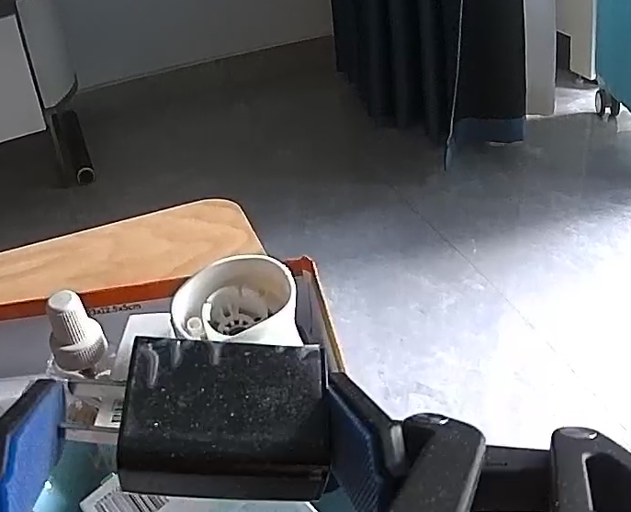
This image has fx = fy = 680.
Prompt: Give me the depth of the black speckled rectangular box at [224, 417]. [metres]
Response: 0.123 m from the camera.

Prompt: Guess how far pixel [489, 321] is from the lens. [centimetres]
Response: Pixel [489, 321] sits about 95.5 cm away.

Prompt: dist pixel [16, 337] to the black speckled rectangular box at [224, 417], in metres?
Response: Just about 0.277 m.

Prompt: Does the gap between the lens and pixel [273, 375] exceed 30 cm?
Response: No

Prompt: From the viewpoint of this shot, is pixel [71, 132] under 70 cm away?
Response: No

